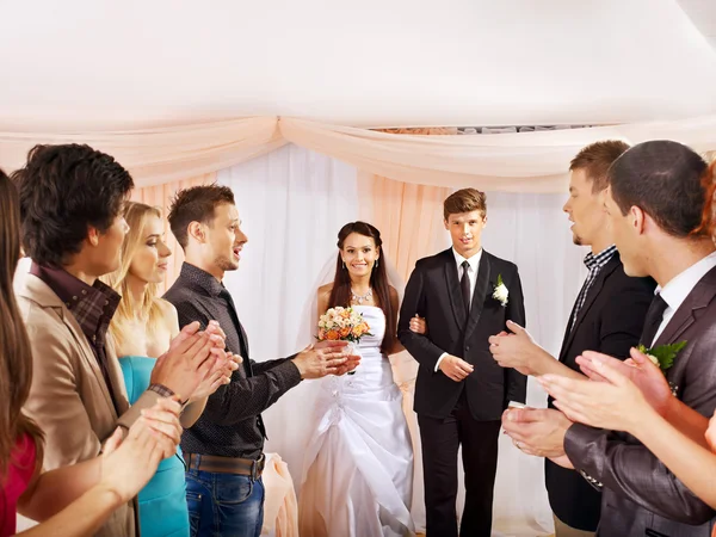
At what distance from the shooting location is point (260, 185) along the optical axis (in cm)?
440

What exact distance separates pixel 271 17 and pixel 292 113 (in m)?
0.53

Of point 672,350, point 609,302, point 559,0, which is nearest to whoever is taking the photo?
point 672,350

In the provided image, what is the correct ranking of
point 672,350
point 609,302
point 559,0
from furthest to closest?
point 559,0 > point 609,302 > point 672,350

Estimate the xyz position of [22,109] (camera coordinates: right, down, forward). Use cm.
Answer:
(-188, -89, 412)

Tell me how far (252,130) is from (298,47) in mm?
527

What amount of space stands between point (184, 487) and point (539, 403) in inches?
97.7

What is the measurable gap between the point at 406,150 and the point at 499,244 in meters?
0.81

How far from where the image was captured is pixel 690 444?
5.37 ft

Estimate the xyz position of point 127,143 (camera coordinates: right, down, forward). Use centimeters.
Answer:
(-129, -70, 411)

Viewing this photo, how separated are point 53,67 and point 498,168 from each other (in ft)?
8.34

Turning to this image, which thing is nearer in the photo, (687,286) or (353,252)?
(687,286)

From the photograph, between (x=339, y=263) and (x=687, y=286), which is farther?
(x=339, y=263)

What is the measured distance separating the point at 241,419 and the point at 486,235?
212cm

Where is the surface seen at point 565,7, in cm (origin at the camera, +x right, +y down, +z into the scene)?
(110, -138, 389)

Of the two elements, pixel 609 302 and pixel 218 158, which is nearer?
pixel 609 302

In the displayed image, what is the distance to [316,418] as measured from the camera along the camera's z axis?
4.15 metres

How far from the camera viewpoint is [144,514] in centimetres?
244

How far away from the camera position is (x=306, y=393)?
14.3 feet

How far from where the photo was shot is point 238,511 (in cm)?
289

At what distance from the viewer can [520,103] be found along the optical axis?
4094 mm

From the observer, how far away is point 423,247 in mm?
4367

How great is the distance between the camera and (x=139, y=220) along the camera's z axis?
9.69 feet
